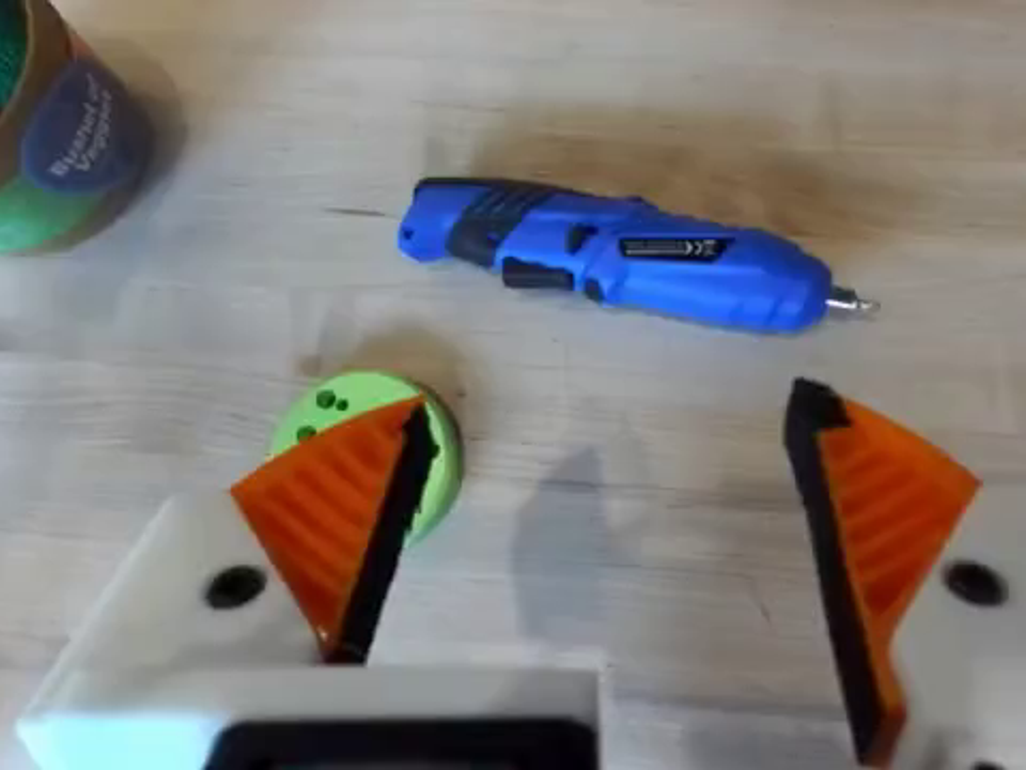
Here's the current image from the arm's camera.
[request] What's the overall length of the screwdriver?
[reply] 226 mm
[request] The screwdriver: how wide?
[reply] 52 mm
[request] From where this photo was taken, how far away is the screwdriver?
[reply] 363 mm
